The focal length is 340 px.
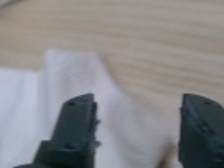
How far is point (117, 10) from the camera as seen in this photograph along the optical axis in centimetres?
19.5

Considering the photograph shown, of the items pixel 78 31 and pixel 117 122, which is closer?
pixel 117 122

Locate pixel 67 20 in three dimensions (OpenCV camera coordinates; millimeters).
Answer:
(-27, -38, 208)

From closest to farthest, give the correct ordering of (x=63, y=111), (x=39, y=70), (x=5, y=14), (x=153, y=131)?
1. (x=63, y=111)
2. (x=153, y=131)
3. (x=39, y=70)
4. (x=5, y=14)

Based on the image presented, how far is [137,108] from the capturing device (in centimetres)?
15.1

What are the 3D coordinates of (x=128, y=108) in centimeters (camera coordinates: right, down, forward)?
(0.7, 1.1, 15.0)

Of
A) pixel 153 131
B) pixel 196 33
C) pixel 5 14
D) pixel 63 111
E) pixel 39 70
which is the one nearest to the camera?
pixel 63 111

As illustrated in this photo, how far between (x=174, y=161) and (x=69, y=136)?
67mm

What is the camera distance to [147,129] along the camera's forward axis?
0.466 feet

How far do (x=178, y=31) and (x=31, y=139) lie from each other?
0.088 meters

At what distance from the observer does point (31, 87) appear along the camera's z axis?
181 mm

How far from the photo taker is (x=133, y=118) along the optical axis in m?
0.147

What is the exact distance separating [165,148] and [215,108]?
5.0 cm

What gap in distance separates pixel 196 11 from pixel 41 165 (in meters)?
0.125

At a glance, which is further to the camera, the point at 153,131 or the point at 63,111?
the point at 153,131

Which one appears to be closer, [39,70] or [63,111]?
[63,111]

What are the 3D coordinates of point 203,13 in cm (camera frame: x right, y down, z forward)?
(4.5, -3.4, 16.8)

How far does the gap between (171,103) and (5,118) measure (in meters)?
0.087

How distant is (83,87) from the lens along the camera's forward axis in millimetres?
164

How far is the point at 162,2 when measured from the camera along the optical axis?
0.603 ft

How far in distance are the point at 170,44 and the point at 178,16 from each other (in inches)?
0.70

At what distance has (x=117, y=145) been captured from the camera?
140 mm

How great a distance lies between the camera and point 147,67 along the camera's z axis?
0.535 ft
